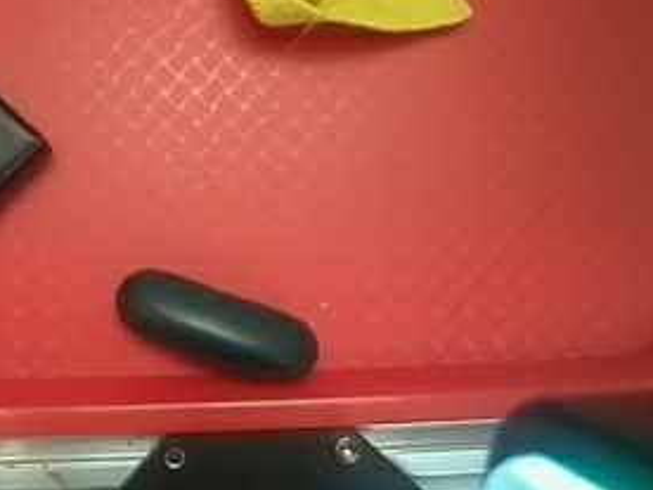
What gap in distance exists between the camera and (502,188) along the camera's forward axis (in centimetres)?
29.1

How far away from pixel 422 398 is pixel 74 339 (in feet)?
0.396

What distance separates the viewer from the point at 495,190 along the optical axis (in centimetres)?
29.1

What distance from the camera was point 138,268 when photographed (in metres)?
0.269

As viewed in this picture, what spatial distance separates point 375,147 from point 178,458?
128 mm

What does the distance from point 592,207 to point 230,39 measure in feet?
0.473

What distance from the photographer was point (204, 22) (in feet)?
0.913

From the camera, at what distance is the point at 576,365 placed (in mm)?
289

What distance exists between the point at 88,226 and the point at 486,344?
147mm

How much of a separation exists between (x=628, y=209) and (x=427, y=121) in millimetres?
80

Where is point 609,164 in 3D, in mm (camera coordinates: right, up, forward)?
(103, 29, 298)

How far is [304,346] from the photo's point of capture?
0.259 meters

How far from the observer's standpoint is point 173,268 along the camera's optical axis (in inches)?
10.67

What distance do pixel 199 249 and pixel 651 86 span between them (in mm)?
177

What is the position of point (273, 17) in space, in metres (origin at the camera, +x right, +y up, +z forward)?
(-0.017, 0.075, 0.256)

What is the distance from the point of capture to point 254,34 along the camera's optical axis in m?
0.281

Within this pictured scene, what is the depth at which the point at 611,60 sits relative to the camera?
0.300 metres

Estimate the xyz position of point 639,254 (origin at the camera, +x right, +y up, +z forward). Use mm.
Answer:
(114, -3, 299)
